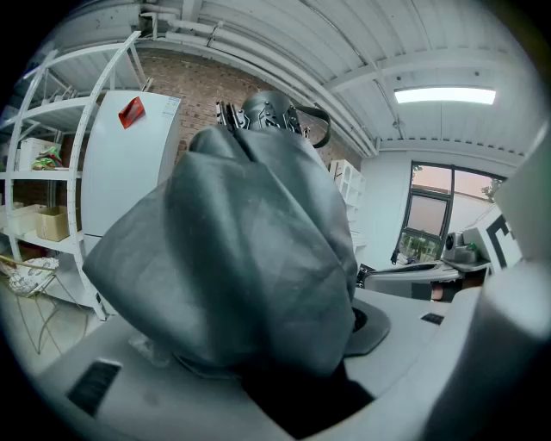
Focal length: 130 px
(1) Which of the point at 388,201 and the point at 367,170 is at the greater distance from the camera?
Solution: the point at 367,170
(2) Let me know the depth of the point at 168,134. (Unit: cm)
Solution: around 49 cm
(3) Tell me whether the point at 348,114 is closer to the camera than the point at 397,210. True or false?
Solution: true
